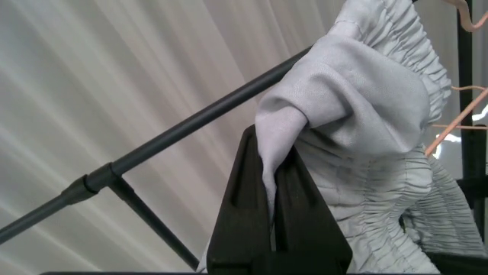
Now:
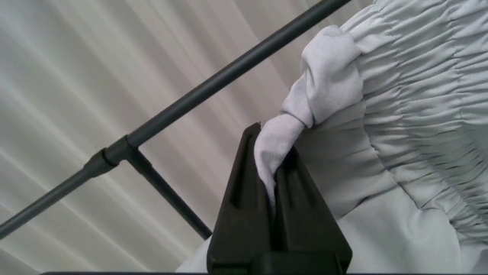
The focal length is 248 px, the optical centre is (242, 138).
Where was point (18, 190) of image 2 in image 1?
out of view
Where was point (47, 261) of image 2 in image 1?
out of view
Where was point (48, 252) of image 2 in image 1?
out of view
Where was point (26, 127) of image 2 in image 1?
out of view
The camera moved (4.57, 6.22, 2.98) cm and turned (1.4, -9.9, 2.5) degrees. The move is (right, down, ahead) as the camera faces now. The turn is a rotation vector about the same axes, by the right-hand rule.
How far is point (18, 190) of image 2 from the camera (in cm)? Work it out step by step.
Same point in image 1: out of view, so can't triangulate
Depth by eye ~ 99.5 cm
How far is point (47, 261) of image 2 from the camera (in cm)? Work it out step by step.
Same point in image 1: out of view, so can't triangulate
Depth by eye ~ 112.9 cm
